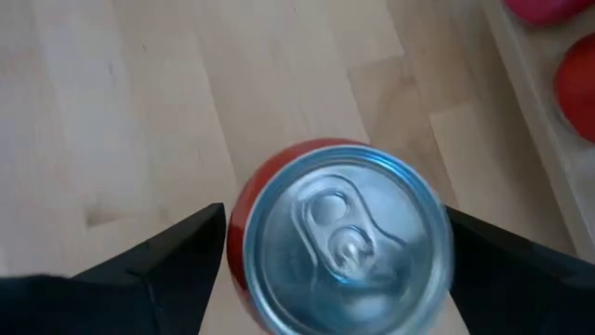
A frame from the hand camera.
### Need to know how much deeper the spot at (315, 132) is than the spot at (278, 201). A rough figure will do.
About 12 cm.

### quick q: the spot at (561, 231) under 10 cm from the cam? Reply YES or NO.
NO.

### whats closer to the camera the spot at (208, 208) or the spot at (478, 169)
The spot at (208, 208).

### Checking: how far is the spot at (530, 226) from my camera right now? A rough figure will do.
About 21 cm.

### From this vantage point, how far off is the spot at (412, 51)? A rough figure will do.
About 22 cm.

